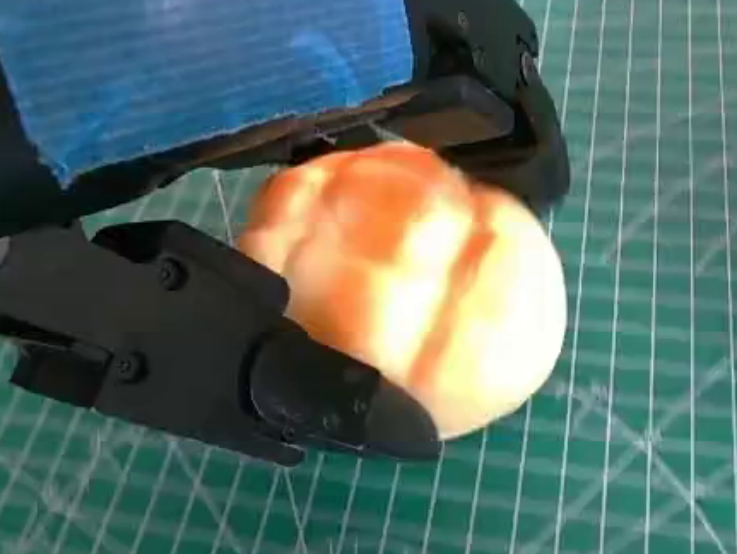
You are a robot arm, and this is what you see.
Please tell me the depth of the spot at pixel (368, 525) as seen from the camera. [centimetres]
The depth is 15.3 centimetres.

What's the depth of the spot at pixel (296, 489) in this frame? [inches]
6.3 inches, roughly.

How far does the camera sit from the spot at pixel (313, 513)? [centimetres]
Roughly 15.7 centimetres from the viewpoint.

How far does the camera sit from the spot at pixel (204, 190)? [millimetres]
It's roughly 215 millimetres from the lens.

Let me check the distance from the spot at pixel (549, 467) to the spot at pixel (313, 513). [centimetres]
About 5.6 centimetres, straight-line.

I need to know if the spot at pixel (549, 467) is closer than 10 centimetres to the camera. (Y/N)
N

